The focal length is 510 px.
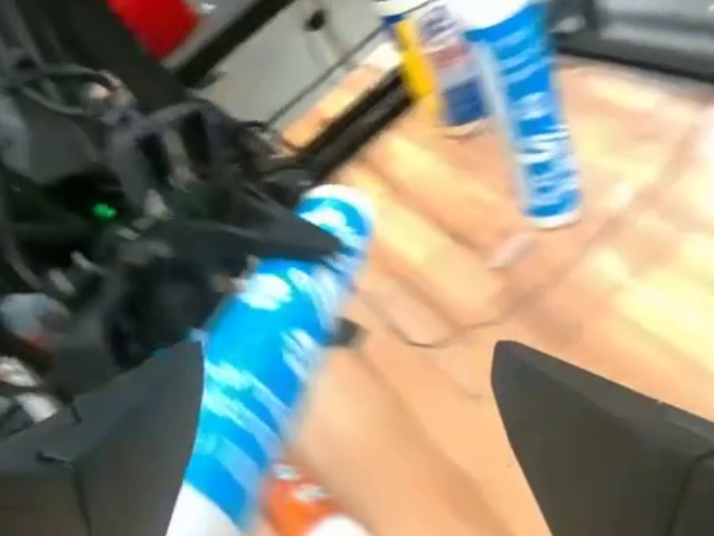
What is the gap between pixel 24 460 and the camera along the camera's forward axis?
0.179 ft

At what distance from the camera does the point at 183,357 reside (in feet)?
0.301

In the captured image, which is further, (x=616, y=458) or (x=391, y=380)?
(x=391, y=380)

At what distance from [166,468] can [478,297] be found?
0.399 metres

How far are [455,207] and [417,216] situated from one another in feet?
0.133

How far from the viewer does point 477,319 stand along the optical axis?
44.3 cm

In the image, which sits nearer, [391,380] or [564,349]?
[564,349]

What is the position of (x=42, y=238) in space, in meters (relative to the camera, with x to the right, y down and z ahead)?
(-0.166, -0.016, 0.252)

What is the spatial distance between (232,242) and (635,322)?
0.999 ft

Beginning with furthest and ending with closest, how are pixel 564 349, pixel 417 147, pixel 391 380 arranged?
pixel 417 147, pixel 391 380, pixel 564 349

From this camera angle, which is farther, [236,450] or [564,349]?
[564,349]

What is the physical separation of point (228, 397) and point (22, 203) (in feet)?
0.553

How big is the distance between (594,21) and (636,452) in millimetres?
645

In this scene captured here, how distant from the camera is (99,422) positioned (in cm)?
6.5

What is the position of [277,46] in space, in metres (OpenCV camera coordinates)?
(-0.208, -0.572, 1.298)

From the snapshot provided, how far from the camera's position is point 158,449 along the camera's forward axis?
7.7 cm

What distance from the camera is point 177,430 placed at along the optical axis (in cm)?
8.5

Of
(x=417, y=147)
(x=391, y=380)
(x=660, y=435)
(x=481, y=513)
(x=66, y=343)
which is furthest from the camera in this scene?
(x=417, y=147)

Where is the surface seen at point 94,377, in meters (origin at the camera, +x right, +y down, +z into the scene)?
(-0.121, 0.050, 0.221)

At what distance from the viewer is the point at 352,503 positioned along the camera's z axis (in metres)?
0.392

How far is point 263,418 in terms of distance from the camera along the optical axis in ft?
0.573

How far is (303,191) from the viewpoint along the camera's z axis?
2.129 ft
